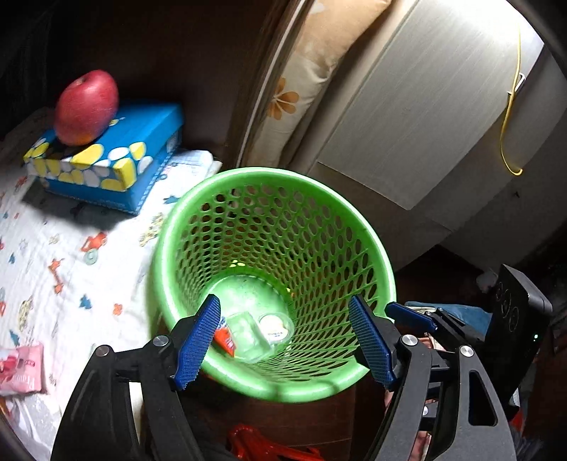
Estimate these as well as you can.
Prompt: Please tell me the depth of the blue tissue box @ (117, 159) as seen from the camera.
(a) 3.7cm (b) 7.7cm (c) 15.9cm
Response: c

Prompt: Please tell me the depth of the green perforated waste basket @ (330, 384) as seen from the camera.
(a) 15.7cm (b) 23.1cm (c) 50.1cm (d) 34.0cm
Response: a

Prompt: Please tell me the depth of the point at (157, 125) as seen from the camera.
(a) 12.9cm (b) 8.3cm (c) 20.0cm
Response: c

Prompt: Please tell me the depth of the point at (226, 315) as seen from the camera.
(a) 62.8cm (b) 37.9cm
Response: b

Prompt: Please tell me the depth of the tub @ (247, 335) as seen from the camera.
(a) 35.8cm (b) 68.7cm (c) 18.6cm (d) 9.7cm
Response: a

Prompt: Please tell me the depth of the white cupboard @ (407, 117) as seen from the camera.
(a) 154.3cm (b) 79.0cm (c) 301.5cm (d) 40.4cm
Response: d

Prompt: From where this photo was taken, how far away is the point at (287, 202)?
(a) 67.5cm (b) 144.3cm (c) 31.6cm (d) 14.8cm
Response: c

